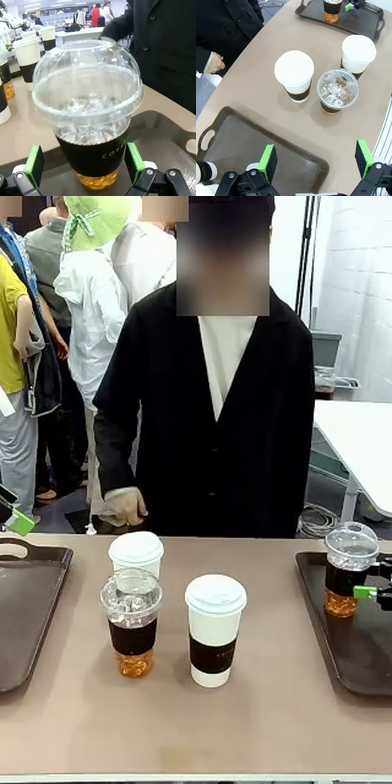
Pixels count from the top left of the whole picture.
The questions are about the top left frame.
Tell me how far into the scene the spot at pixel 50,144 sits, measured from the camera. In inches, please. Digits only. 10.2
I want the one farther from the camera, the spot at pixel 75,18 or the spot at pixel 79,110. spot at pixel 75,18
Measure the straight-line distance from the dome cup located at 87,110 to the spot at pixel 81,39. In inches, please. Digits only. 81.6
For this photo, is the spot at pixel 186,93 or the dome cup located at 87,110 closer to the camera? dome cup located at 87,110
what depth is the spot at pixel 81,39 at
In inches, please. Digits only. 77.7
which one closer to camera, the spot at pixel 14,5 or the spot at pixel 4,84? spot at pixel 4,84
